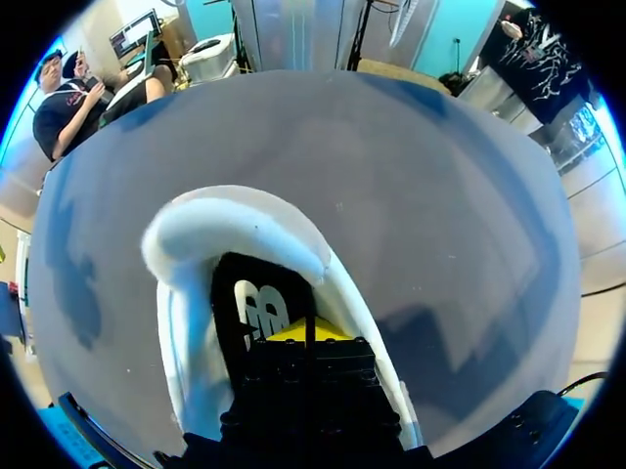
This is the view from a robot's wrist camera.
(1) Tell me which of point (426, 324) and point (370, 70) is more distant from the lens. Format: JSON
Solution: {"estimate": "point (370, 70)"}
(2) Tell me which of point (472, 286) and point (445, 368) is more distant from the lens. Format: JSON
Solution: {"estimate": "point (472, 286)"}
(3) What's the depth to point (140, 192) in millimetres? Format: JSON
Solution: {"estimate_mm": 172}
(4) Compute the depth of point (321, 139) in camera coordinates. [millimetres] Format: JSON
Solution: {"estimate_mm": 190}
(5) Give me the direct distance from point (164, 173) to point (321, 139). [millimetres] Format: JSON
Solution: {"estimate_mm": 174}
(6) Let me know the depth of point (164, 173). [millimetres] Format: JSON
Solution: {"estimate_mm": 178}
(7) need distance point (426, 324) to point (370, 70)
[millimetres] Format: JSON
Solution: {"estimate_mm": 2070}
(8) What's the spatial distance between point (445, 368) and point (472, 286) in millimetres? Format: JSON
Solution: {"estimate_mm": 85}
